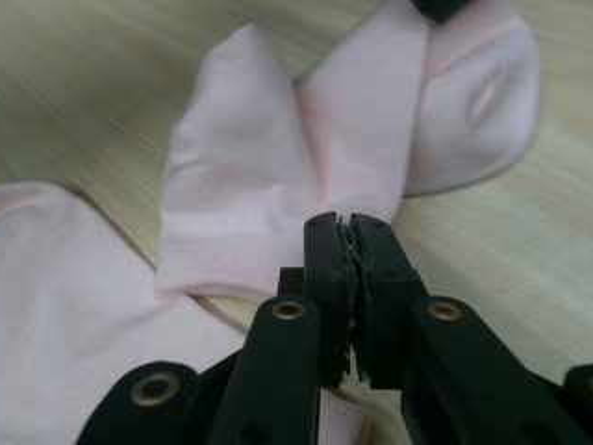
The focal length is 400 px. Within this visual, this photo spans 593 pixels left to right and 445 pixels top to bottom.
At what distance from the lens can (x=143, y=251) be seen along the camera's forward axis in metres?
0.141

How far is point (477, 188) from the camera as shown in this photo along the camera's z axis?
12.3 centimetres

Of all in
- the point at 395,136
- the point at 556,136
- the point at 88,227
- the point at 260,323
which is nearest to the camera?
the point at 260,323

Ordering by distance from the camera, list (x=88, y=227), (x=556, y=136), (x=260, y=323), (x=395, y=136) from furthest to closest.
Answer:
(x=88, y=227) > (x=556, y=136) > (x=395, y=136) > (x=260, y=323)

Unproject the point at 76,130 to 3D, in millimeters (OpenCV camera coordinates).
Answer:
(-93, -39, 173)

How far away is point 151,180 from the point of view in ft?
0.502

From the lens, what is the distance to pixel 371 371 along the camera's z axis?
0.248 ft

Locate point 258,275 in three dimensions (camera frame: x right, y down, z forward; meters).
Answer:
(-0.010, 0.013, 0.103)

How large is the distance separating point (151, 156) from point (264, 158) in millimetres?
65

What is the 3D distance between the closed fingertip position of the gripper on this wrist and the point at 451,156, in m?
0.042

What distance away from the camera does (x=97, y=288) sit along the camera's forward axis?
0.134 metres

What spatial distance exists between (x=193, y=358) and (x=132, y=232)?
0.210 ft

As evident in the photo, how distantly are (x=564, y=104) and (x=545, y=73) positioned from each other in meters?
0.014

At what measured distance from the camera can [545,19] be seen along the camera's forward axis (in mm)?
142

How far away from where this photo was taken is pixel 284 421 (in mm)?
48

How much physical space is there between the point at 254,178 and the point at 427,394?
2.87 inches

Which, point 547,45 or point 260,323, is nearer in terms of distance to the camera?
point 260,323

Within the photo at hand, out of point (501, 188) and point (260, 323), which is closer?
point (260, 323)

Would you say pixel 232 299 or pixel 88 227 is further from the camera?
pixel 88 227

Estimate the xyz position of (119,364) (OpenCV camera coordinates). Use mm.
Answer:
(-52, 42, 121)

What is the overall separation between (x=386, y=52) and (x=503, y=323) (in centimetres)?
8.1

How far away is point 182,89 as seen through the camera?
168mm

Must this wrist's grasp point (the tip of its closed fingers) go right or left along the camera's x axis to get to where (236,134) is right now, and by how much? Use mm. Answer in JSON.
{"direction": "left", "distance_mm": 29}

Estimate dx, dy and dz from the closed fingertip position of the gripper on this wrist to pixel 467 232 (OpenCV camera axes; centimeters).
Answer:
(3.9, -0.3, 0.6)

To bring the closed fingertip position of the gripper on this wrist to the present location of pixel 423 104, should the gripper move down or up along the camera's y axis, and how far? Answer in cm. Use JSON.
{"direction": "up", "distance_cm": 3.7}

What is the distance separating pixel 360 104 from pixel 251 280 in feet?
0.181

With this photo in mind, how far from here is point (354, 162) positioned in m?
0.106
